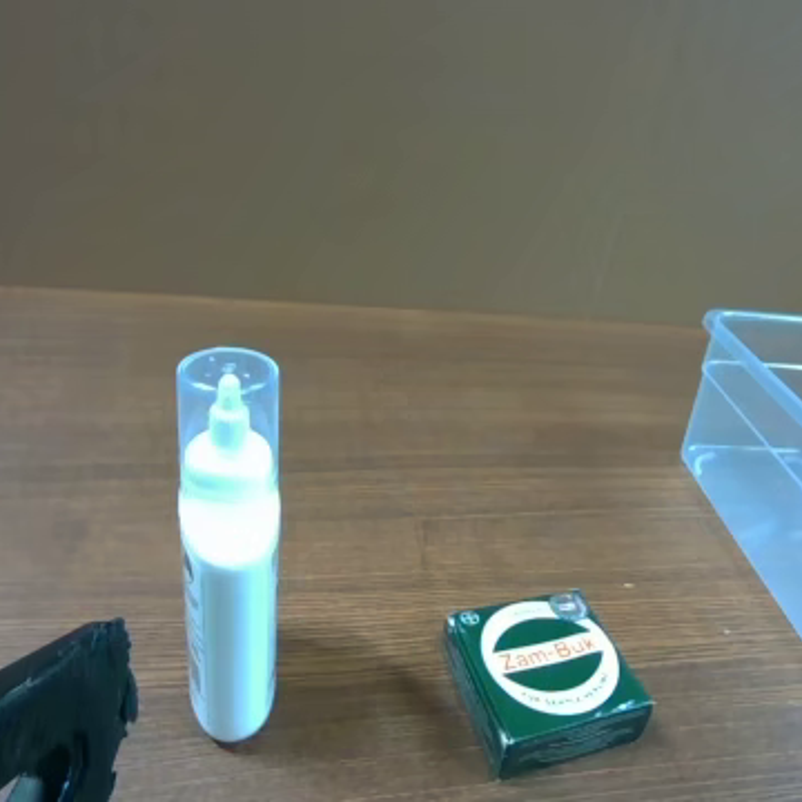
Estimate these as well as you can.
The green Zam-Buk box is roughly 65 mm across.
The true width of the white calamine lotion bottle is 27 mm.
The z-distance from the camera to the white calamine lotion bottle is 212 mm.
